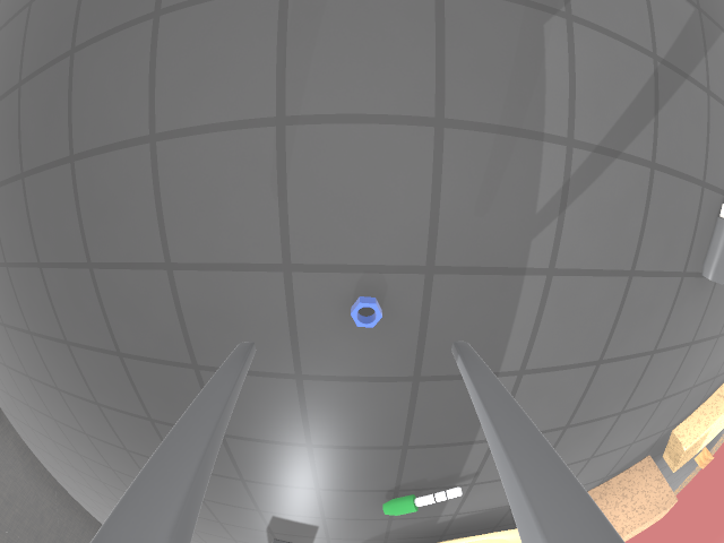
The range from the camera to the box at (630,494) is 6 inches.
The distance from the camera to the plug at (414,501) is 6 inches.
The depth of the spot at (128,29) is 3 inches.
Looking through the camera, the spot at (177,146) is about 4 inches away.
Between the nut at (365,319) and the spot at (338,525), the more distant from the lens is the spot at (338,525).
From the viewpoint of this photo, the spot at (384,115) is 4 inches away.
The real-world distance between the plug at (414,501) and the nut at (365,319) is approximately 5 inches.
